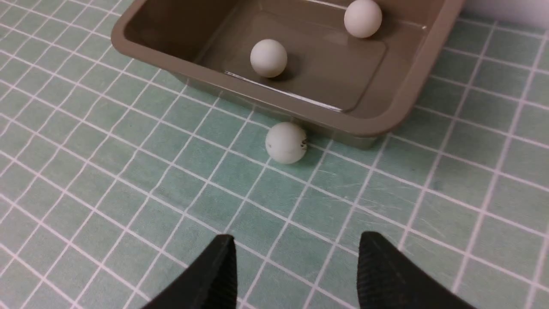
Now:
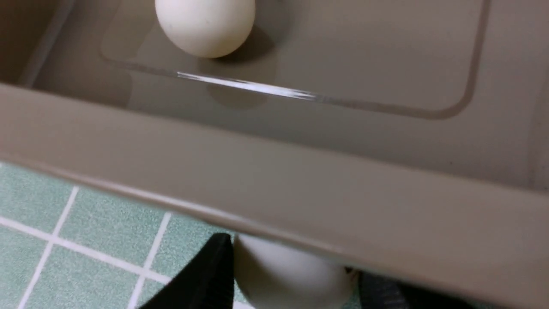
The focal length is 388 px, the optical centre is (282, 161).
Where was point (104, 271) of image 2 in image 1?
[212, 147]
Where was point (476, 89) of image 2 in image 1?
[360, 104]
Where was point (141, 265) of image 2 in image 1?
[227, 147]
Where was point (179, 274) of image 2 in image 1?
on the gripper
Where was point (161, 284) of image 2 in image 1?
[234, 154]
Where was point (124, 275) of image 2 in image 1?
[220, 149]
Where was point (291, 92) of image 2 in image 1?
[294, 95]
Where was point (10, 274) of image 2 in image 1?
[174, 144]
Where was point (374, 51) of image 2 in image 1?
[329, 85]
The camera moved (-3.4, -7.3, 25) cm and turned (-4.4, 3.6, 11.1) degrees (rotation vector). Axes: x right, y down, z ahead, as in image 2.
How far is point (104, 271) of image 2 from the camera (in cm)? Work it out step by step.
In image 1: (212, 147)
Lens distortion: small
Corrected for the turn = (212, 147) rotated by (4.4, -3.6, -11.1) degrees = (182, 133)
Shift in y = 133 - 271 = -138 px
Pixels from centre = 133 - 161 = -28 px
Depth = (focal length * move down - pixels from centre * move ahead) / shift = (388 * (-7.3) - (-28) * 25) / (-138) = (-2832.4 - (-700)) / (-138) = -2132.4 / (-138) = 15.5 cm
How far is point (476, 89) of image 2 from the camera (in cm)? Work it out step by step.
In image 1: (360, 104)
Lens distortion: small
Corrected for the turn = (360, 104) rotated by (4.4, -3.6, -11.1) degrees = (321, 62)
Shift in x = 321 - 476 = -155 px
Pixels from centre = 321 - 282 = 39 px
Depth = (focal length * move right - pixels from centre * move ahead) / shift = (388 * (-3.4) - 39 * 25) / (-155) = (-1319.2 - 975) / (-155) = -2294.2 / (-155) = 14.8 cm
